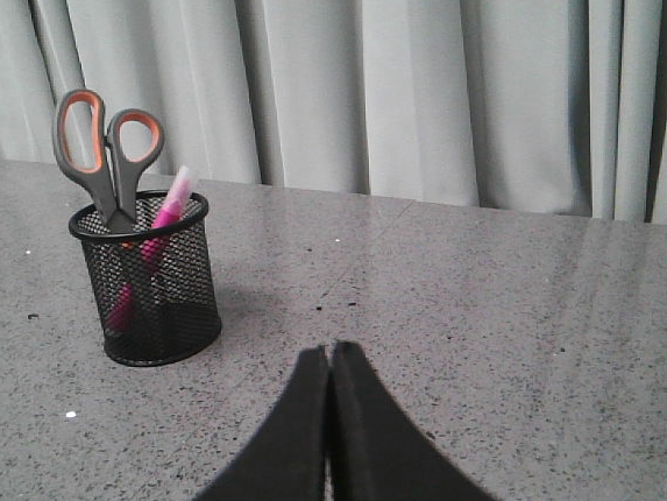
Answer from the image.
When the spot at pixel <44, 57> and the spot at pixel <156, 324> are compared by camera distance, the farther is the spot at pixel <44, 57>.
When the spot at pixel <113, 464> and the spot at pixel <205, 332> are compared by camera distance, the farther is the spot at pixel <205, 332>.
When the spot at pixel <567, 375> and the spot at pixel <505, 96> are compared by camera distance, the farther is the spot at pixel <505, 96>.
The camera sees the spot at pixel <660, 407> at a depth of 0.323 m.
